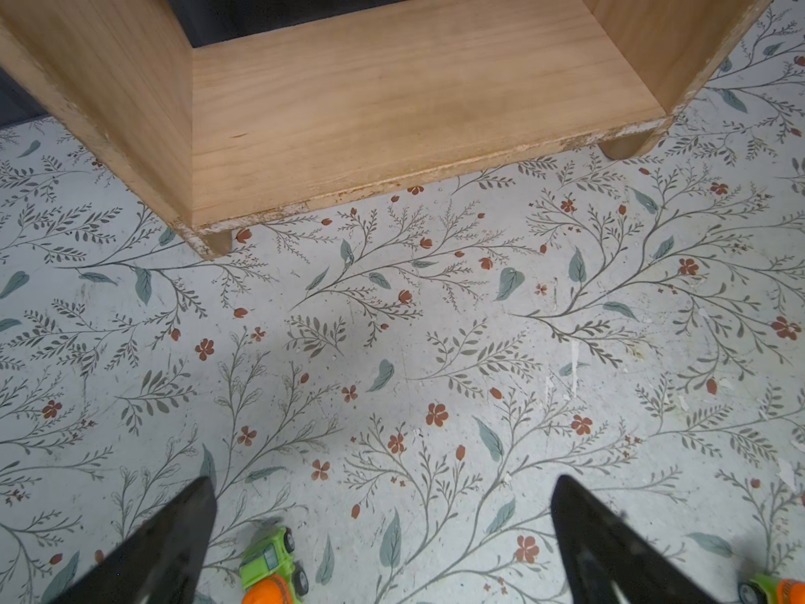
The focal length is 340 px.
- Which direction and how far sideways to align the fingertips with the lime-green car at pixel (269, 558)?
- Left: 7 cm
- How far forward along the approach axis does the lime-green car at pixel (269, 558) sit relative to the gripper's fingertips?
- 6 cm
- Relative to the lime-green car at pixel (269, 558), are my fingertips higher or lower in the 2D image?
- Higher
